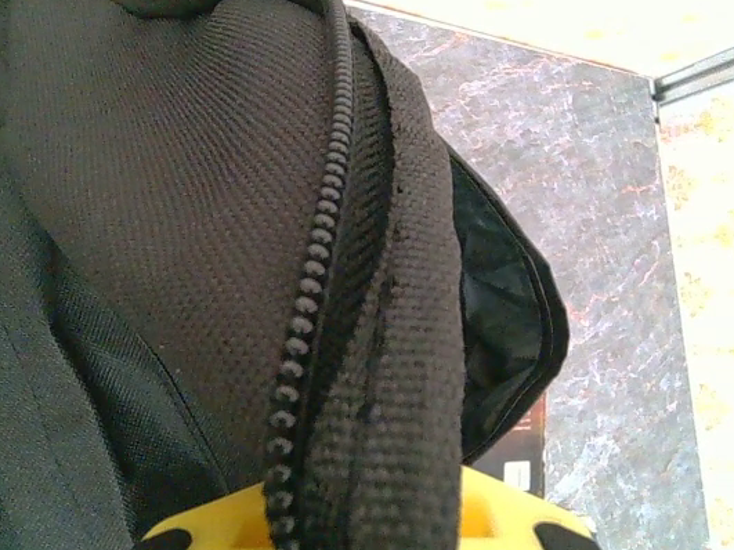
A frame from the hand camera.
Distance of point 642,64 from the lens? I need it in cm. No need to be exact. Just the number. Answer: 64
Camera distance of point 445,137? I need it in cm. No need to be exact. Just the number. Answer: 46
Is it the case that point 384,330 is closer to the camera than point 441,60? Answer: Yes.
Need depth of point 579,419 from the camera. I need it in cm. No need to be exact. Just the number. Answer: 52
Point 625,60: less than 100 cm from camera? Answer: Yes.
